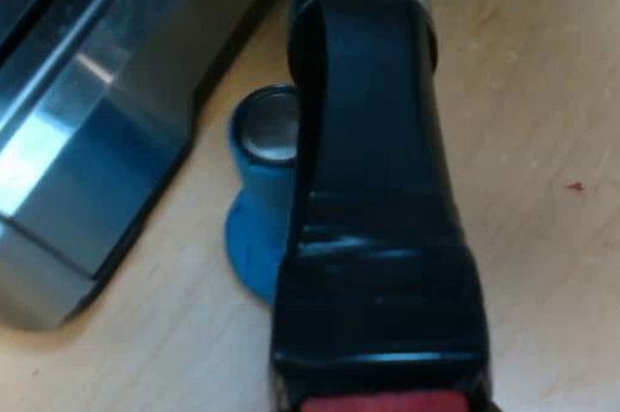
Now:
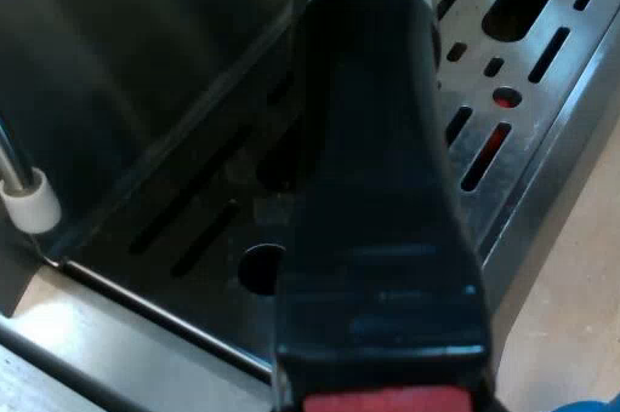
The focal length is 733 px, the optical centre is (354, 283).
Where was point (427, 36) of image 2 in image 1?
moved
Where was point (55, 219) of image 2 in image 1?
out of view
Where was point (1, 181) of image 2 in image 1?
out of view
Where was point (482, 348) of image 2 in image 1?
on the gripper
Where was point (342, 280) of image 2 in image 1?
moved
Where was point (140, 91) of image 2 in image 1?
out of view
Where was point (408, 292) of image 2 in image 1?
moved
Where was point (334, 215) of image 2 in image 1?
moved
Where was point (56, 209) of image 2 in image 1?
out of view
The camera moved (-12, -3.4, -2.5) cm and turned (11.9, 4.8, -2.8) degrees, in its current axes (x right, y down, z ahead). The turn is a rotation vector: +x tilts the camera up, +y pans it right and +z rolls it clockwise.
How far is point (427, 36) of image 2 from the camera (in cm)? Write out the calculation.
In image 1: it moved, so can't triangulate
Estimated depth ~ 12.3 cm
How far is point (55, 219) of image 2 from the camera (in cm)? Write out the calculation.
In image 1: out of view, so can't triangulate
Estimated depth ~ 20.6 cm
